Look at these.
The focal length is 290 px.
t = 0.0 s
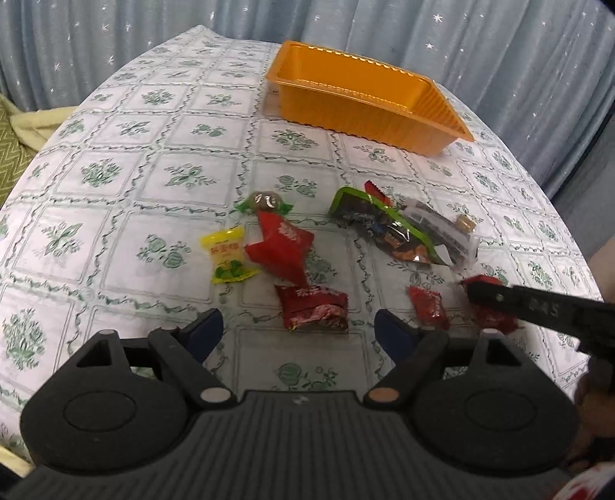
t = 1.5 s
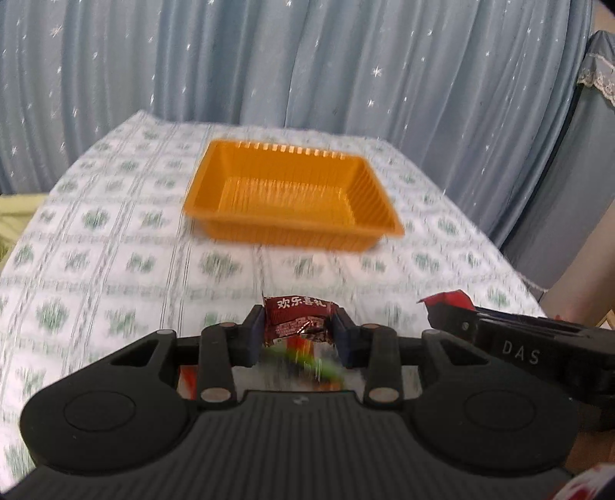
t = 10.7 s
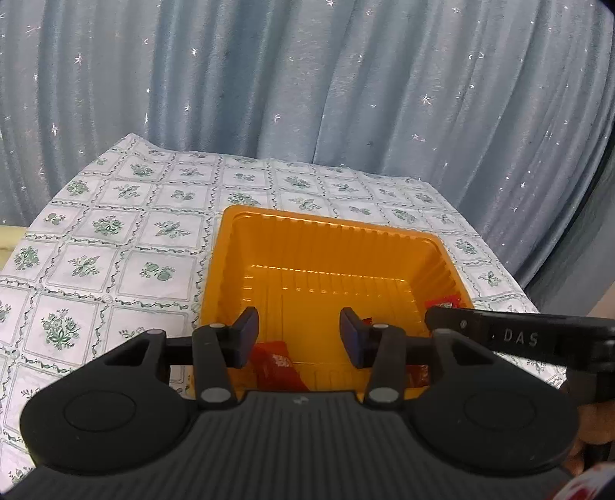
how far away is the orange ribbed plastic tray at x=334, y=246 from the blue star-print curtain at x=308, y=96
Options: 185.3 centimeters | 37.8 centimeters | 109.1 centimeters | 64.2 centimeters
37.8 centimeters
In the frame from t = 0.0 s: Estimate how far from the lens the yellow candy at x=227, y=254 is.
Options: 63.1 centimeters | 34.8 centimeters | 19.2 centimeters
19.2 centimeters
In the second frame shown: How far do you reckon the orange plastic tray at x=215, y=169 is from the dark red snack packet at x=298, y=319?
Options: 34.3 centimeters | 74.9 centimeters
34.3 centimeters
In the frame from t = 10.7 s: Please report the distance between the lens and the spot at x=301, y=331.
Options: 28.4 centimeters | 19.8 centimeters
28.4 centimeters
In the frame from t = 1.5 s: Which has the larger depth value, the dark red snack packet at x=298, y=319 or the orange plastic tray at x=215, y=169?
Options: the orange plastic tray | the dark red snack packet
the orange plastic tray
